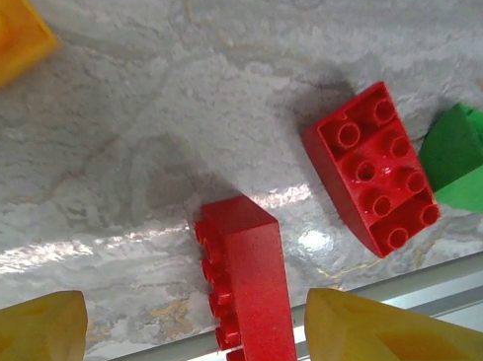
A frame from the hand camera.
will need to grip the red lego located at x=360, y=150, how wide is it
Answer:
3.5 centimeters
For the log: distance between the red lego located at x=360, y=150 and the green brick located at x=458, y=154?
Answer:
4.7 centimeters
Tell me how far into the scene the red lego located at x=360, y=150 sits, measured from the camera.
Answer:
14.3 centimeters
